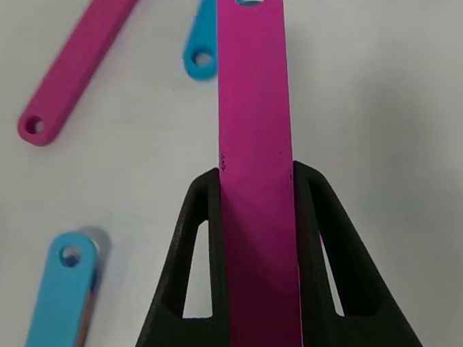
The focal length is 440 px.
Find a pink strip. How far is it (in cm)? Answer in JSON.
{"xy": [254, 85], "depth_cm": 12.7}
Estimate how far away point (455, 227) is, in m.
0.17
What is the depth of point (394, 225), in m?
0.18
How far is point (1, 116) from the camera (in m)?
0.21
